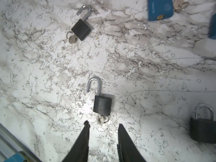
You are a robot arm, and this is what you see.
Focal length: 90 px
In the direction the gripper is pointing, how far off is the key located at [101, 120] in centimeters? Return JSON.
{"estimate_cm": 5.1}

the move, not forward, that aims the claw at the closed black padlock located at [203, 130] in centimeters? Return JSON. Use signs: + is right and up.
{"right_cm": 14.1, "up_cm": -3.2}

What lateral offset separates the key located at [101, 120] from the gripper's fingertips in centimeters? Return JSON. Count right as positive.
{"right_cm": -0.5}

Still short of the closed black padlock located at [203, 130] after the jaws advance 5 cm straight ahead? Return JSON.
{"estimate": false}

